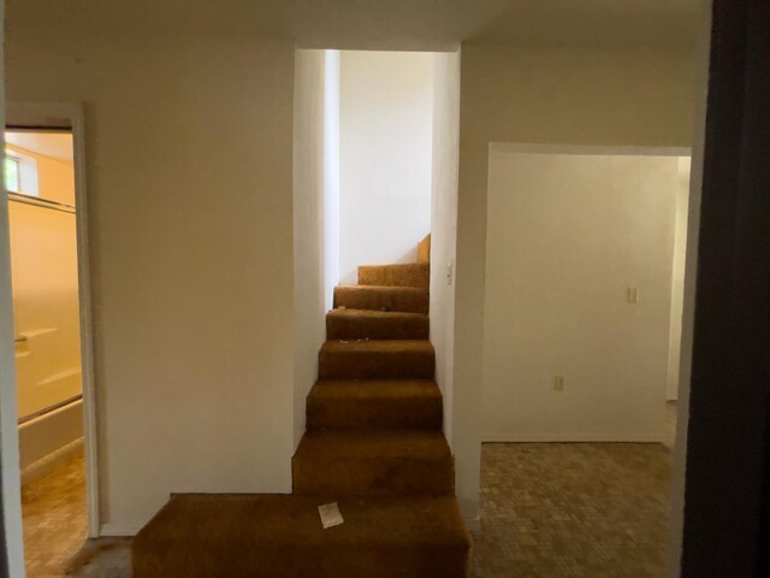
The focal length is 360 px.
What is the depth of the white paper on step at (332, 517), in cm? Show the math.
Endpoints: (327, 503), (334, 527)
True size: about 10.7 cm
Size in pixels = sqrt((334 - 327)^2 + (527 - 503)^2) = 25 px
Depth = focal length * true size / size in pixels = 360 * 10.7 / 25 = 154.1 cm
